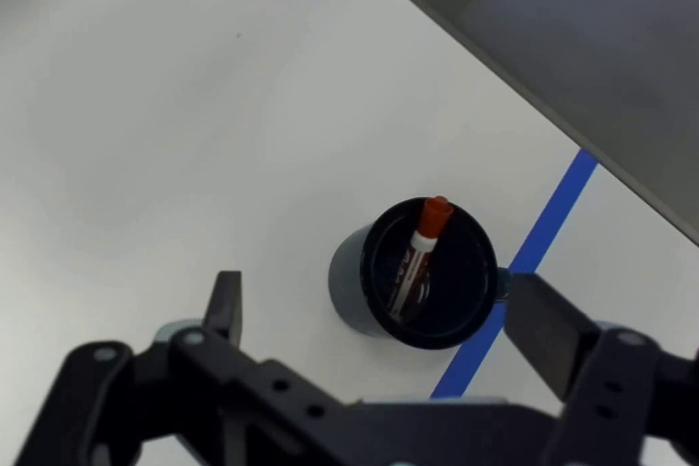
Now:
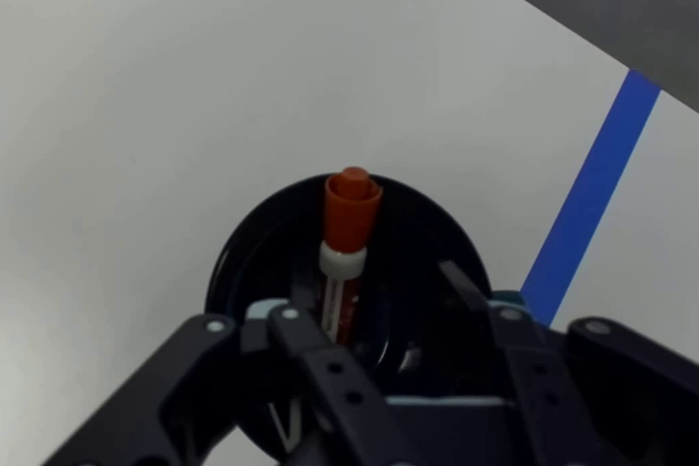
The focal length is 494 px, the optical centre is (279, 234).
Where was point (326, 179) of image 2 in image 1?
[426, 199]
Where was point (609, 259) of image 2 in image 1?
[557, 263]
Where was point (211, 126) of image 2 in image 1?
[328, 158]
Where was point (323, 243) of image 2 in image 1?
[416, 231]
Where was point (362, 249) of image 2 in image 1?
[436, 238]
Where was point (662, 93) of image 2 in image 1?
[598, 165]
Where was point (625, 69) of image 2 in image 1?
[577, 148]
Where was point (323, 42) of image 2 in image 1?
[397, 112]
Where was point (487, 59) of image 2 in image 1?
[494, 132]
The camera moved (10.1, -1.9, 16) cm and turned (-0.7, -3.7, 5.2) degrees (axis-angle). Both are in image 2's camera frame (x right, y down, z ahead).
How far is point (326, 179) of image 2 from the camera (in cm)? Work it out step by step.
Match in image 1: (426, 199)
Lens distortion: small
With the camera's turn undone = (426, 199) rotated by (0.7, 3.7, -5.2) degrees = (457, 177)
Parallax in x = 457 - 326 = 131 px
Pixels from centre = 457 - 279 = 178 px
Depth = (focal length * move right - pixels from centre * move ahead) / parallax = (494 * 10.1 - 178 * 16) / 131 = (4989.4 - 2848) / 131 = 2141.4 / 131 = 16.3 cm
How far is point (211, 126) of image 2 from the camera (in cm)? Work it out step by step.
Match in image 1: (328, 158)
Lens distortion: small
With the camera's turn undone = (328, 158) rotated by (0.7, 3.7, -5.2) degrees = (353, 146)
Parallax in x = 353 - 211 = 142 px
Pixels from centre = 353 - 279 = 74 px
Depth = (focal length * move right - pixels from centre * move ahead) / parallax = (494 * 10.1 - 74 * 16) / 142 = (4989.4 - 1184) / 142 = 3805.4 / 142 = 26.8 cm
